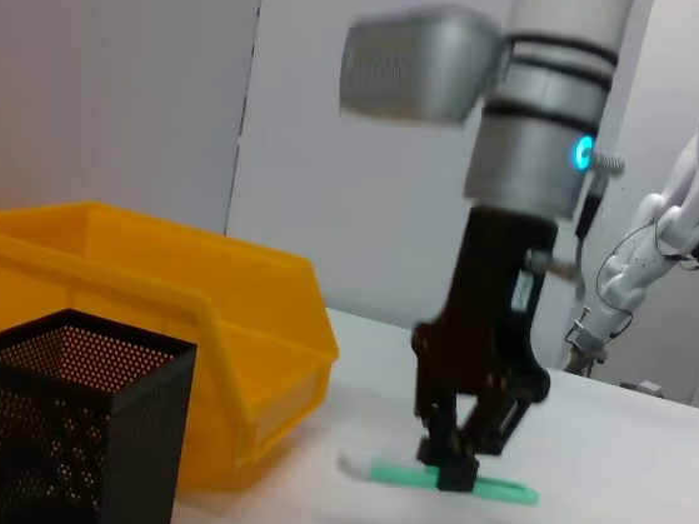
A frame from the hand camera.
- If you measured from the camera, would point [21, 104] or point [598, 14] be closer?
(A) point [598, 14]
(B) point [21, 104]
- A
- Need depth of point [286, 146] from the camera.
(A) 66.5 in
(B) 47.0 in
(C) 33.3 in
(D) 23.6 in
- C
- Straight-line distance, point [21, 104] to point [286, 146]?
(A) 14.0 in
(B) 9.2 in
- A
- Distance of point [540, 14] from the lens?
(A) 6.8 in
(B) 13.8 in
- B
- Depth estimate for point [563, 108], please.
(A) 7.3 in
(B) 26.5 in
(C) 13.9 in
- C
